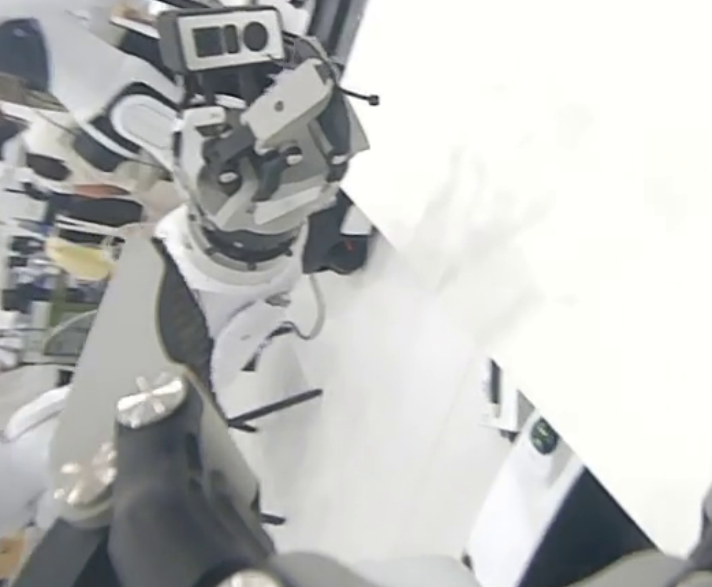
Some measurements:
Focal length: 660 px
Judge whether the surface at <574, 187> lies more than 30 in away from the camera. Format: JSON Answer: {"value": false}
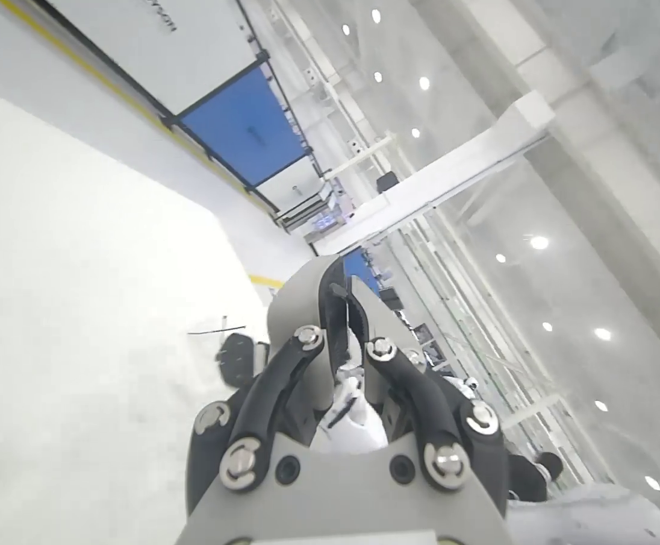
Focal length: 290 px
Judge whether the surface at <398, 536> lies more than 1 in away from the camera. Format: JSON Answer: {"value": true}
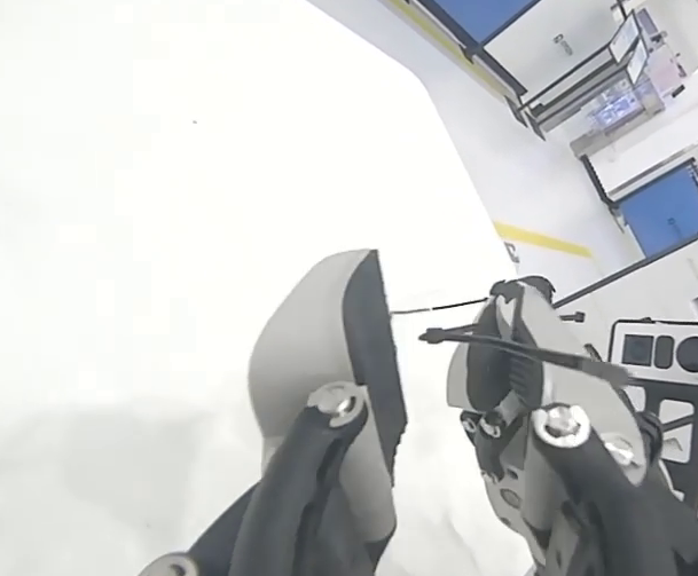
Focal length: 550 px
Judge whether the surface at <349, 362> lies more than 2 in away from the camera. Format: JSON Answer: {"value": true}
